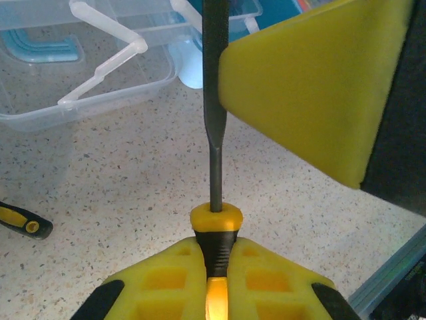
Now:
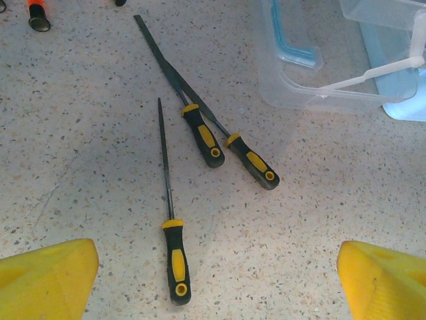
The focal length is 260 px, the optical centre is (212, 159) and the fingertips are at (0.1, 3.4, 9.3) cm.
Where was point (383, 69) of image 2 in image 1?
[113, 61]
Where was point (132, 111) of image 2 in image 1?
out of view
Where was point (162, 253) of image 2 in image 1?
out of view
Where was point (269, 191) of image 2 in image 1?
[49, 237]
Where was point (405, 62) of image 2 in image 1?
[129, 49]
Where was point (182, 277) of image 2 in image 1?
out of view
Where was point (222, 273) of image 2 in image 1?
out of view
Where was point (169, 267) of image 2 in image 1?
out of view
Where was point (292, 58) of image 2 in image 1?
[42, 58]
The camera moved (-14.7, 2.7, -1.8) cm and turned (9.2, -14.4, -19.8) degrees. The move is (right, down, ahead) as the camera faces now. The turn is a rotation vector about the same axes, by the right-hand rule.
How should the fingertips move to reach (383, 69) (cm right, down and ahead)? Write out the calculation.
In image 1: (113, 61)
Lens distortion: small
Corrected for the turn = (113, 61) rotated by (-9.2, 14.4, 19.8) degrees = (212, 95)
Shift in x = 212 - 383 = -171 px
Pixels from centre = 212 - 212 = 0 px
Depth = (focal length * move right - pixels from centre * move ahead) / shift = (260 * (-14.7) - 0 * (-1.8)) / (-171) = (-3822 - 0) / (-171) = -3822 / (-171) = 22.4 cm
Right of the camera ~ 14.9 cm
Down from the camera ~ -7.9 cm
Offset = (right, down, depth) - fingertips = (14.9, -7.9, 22.4) - (0.1, 3.4, 9.3) = (14.8, -11.3, 13.1) cm
Between the fingers? no
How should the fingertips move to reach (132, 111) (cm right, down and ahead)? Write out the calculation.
In image 1: out of view, so can't triangulate
Estimated depth ~ 23.1 cm
Right of the camera = (x - centre x) * depth / focal length = (132 - 212) * 23.1 / 260 = -7.1 cm
Down from the camera = (y - centre y) * depth / focal length = (111 - 159) * 23.1 / 260 = -4.3 cm
Offset = (right, down, depth) - fingertips = (-7.1, -4.3, 23.1) - (0.1, 3.4, 9.3) = (-7.2, -7.7, 13.8) cm
Between the fingers? no
